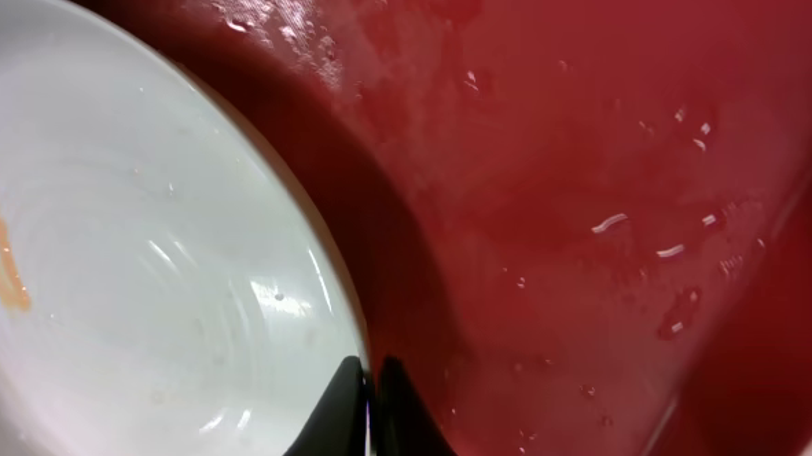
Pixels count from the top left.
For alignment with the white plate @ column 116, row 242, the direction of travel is left.
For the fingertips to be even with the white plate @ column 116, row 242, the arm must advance 3.5 centimeters.
